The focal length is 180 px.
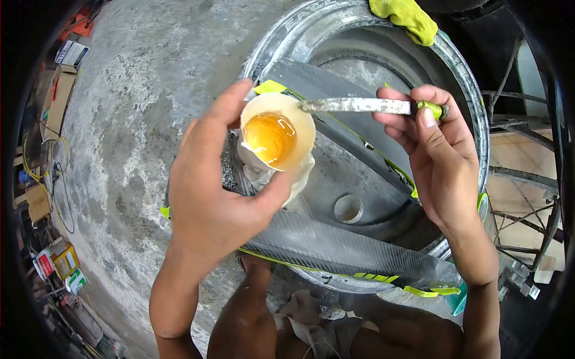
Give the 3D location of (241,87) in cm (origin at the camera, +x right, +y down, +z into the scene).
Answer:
(-3.7, -7.0, 11.1)

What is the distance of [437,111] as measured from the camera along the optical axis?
0.382ft

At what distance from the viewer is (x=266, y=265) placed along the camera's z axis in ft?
1.448

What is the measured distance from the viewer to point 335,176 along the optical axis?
19.99 inches

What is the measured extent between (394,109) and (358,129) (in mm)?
74

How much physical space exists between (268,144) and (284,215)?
0.097m

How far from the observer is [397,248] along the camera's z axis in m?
0.280

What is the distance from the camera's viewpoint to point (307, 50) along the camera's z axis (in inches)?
8.46

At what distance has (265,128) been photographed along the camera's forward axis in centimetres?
18.7

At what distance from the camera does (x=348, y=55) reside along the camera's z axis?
15.59 inches

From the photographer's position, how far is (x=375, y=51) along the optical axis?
15.67 inches

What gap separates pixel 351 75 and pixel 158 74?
0.597 meters

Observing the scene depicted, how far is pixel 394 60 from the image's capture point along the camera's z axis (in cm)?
40.7

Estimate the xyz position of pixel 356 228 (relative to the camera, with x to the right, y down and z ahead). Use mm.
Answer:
(184, 119, 517)

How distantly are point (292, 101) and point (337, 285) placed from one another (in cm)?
31.0

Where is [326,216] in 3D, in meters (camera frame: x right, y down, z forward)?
(0.088, 0.077, 0.499)
